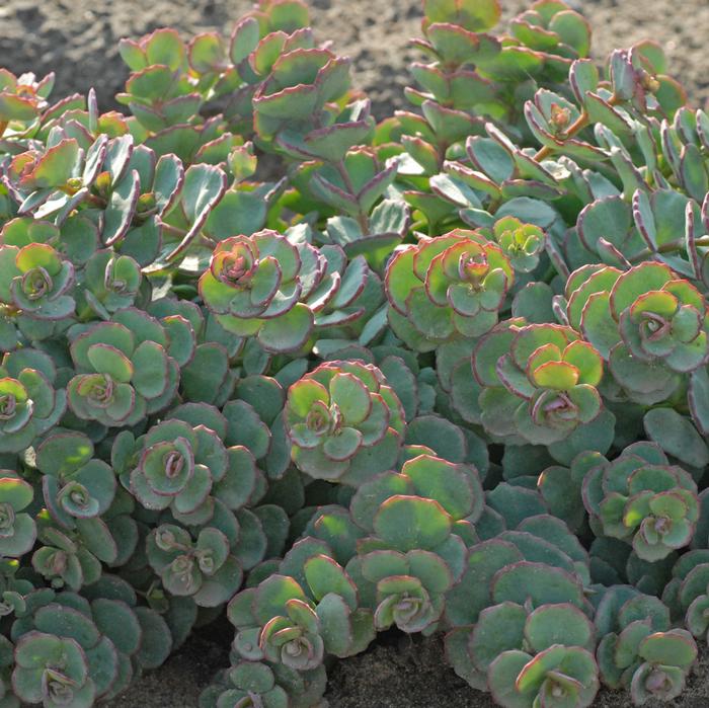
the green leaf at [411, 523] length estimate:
24 mm.
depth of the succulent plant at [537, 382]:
547 mm.
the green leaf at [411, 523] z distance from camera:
529 mm.
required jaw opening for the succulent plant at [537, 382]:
43 mm.
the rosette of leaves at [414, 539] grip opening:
36 mm.
